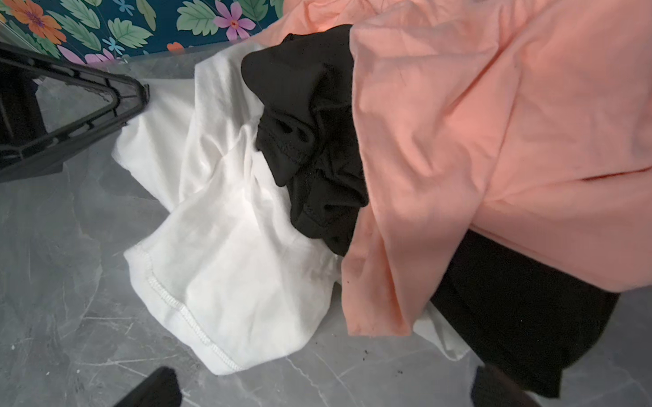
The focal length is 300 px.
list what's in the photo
There are peach, white and black garments on a grey marbled surface, a floral-patterned item at the top, a black plastic piece at the left, and dark gripper tips at the bottom edge.
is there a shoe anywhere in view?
No, there's no shoe in view.
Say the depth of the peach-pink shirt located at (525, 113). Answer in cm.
16.6 cm
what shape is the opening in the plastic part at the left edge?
It's roughly triangular.
